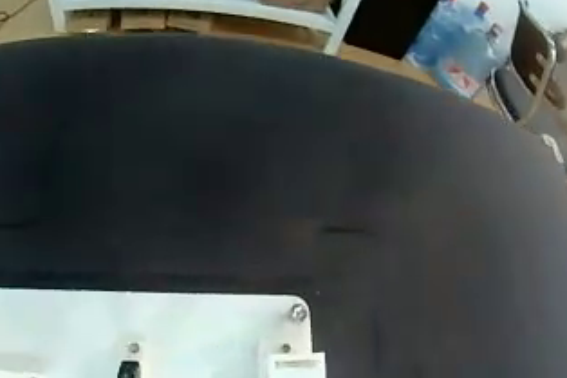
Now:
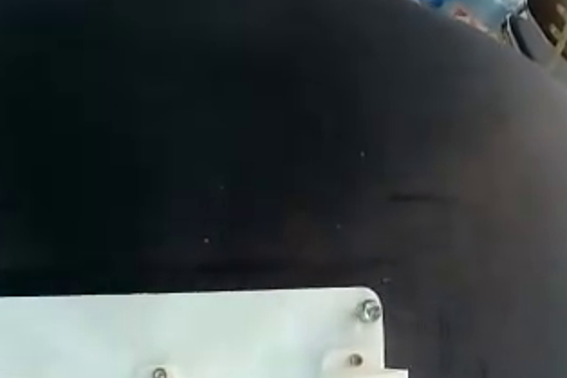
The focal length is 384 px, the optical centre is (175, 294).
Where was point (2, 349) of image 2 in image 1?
[18, 326]
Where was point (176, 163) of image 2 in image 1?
[156, 201]
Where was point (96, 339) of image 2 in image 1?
[89, 321]
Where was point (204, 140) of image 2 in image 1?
[179, 184]
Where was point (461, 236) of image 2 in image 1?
[391, 260]
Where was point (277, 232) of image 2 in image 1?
[228, 253]
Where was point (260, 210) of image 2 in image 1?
[217, 237]
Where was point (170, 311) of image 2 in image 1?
[144, 304]
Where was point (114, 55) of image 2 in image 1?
[117, 117]
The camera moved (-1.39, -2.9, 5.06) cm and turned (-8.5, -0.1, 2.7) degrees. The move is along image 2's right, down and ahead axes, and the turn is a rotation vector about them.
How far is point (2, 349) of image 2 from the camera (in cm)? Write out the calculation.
Same point in image 1: (18, 326)
Lens distortion: too large to triangulate
Depth by eye: about 13.7 cm
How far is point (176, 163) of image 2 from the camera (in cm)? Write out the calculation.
Same point in image 1: (156, 201)
Lens distortion: small
Without the rotation = (156, 201) rotated by (8.5, 0.1, -2.7) degrees = (150, 139)
Parallax in x = 150 - 176 = -26 px
Pixels from centre = 150 - 175 = -25 px
Depth = (focal length * move right - pixels from centre * move ahead) / parallax = (384 * (-1.39) - (-25) * 5.06) / (-26) = (-533.76 - (-126.5)) / (-26) = -407.26 / (-26) = 15.7 cm
